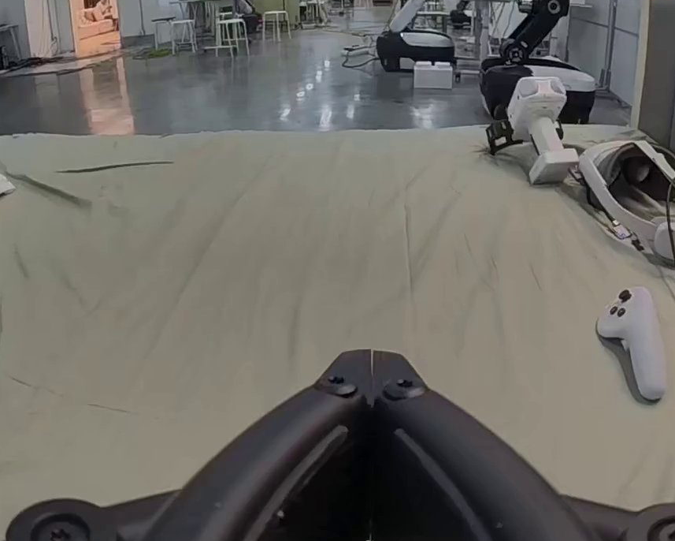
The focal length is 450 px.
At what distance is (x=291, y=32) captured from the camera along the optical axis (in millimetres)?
5869

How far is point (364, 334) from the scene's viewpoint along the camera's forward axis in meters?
0.453

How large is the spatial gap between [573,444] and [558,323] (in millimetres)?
150

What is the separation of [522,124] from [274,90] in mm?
3070

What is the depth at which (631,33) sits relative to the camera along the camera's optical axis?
2.267 metres

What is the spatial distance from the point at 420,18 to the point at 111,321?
13.716 ft

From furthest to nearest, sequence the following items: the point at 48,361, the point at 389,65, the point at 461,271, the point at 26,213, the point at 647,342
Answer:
the point at 389,65
the point at 26,213
the point at 461,271
the point at 48,361
the point at 647,342

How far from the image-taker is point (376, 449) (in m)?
0.095

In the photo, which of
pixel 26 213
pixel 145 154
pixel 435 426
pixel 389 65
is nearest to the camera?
pixel 435 426

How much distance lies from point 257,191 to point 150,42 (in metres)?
6.786

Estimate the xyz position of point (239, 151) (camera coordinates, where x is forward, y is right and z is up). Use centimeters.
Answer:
(87.7, -20.2, 23.5)

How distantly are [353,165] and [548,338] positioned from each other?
498 millimetres

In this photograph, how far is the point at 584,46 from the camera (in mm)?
3058

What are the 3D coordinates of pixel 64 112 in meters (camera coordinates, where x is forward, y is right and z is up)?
(3.347, -2.467, 1.242)

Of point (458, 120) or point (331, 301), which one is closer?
point (331, 301)

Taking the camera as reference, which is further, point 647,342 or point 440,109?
point 440,109

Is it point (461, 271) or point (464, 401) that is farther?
point (461, 271)

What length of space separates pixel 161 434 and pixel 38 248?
405mm

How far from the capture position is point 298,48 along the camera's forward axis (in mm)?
4867

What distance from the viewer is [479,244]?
0.568 meters

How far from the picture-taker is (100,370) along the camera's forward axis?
411 millimetres

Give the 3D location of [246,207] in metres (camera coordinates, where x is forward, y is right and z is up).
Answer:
(0.683, -0.142, 0.095)

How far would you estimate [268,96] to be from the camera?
3261 millimetres
